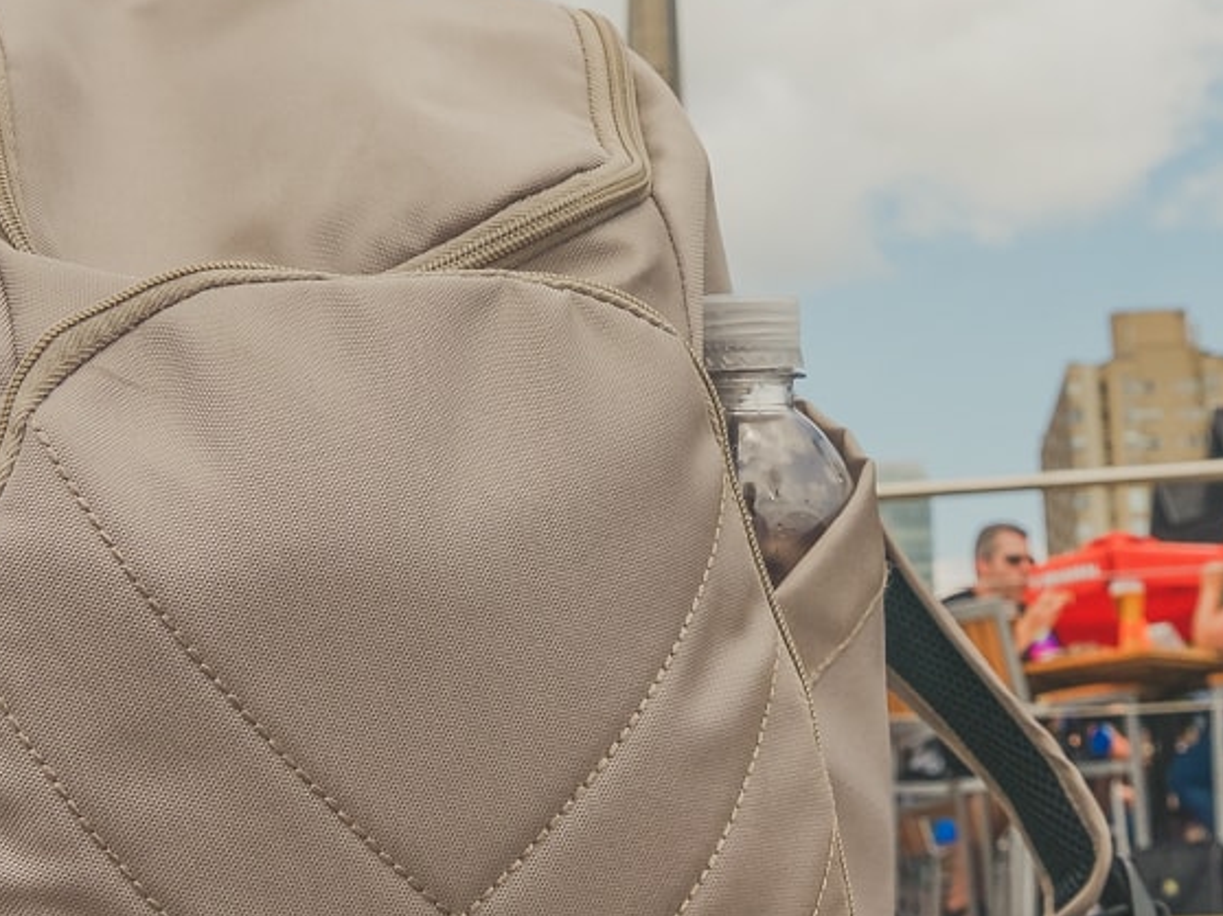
What distance is the plastic water bottle from the camera at in cm? Number only.
Answer: 67.2
i need the depth for the backpack shoulder strap near column 1037, row 816
(Unit: cm) Number only.
Answer: 75.0
